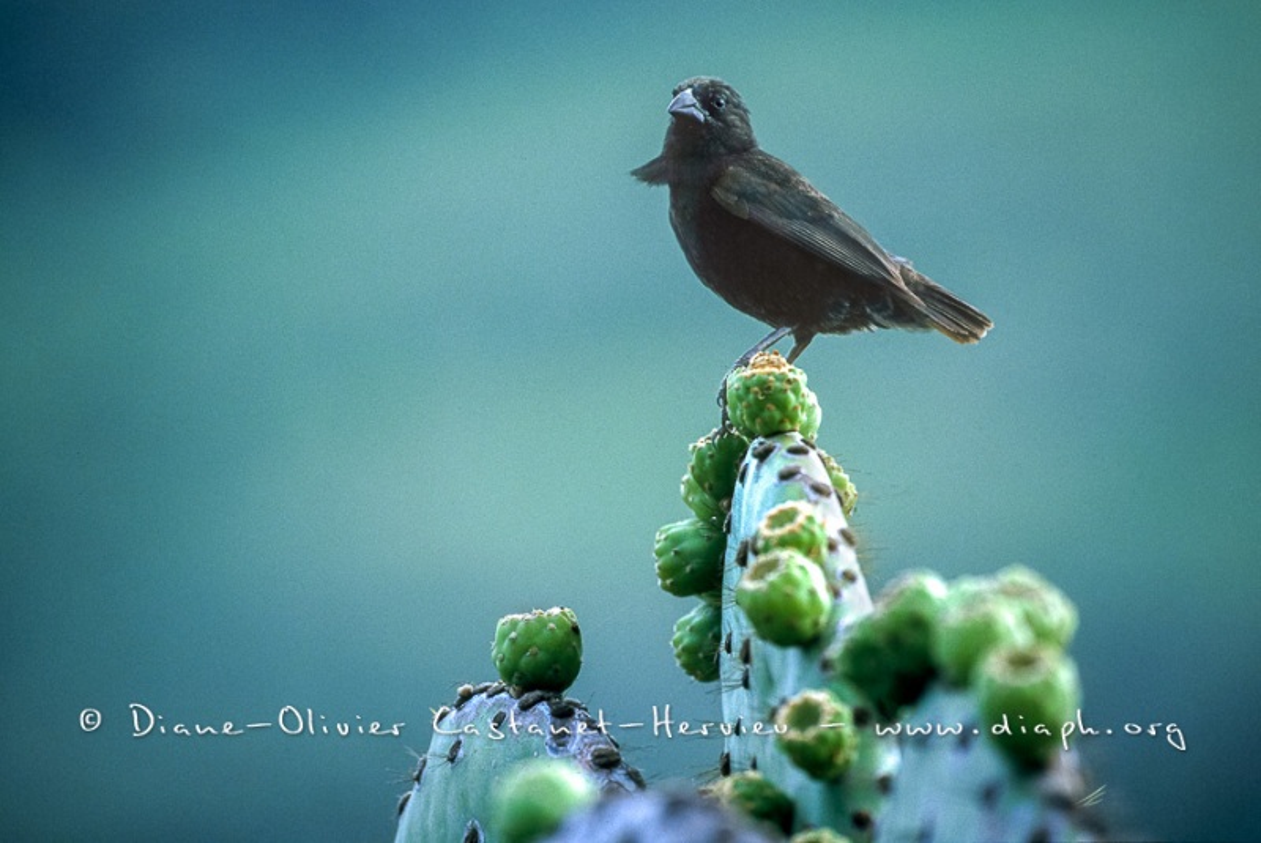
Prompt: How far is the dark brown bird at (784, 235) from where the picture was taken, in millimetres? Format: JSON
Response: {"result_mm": 695}

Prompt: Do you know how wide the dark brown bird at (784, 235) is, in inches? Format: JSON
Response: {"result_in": 1.7}

